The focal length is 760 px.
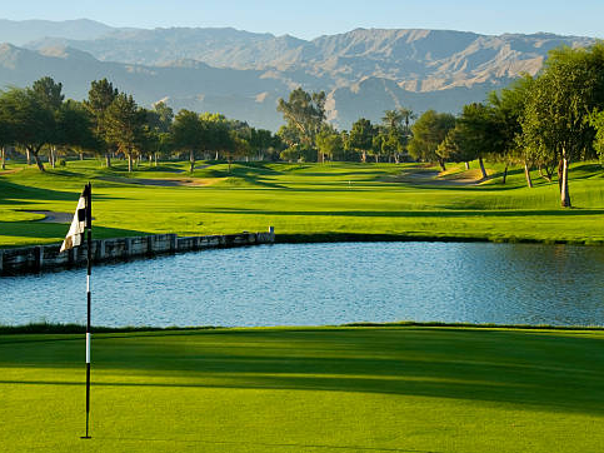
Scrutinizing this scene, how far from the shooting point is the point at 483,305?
32764 mm

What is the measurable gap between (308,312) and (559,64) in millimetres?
54122

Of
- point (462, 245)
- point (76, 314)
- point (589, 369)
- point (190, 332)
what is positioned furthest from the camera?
point (462, 245)

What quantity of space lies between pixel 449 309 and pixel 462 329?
40.6ft

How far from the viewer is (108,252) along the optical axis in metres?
43.6

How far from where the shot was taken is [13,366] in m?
12.6

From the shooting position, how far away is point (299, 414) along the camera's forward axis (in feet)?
32.0

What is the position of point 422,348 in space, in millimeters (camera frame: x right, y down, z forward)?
(2382, 2421, 15193)

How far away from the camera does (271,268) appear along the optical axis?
4237 cm

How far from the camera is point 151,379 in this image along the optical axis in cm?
1165

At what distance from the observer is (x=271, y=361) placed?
1345 cm

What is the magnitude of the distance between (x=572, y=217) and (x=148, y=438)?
61283mm

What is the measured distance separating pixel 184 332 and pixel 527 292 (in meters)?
22.5

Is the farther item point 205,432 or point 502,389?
point 502,389

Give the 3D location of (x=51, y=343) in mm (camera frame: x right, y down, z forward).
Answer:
(-5040, 2357, 15385)

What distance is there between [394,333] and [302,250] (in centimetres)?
3187

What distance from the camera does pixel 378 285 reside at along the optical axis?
37.2 m

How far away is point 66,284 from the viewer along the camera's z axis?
35.8m

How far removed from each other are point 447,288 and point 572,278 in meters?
7.38

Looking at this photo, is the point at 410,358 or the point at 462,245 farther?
the point at 462,245

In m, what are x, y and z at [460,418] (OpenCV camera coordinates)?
(2.04, 2.47, 9.84)

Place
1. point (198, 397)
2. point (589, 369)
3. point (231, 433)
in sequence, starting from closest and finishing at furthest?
point (231, 433) → point (198, 397) → point (589, 369)
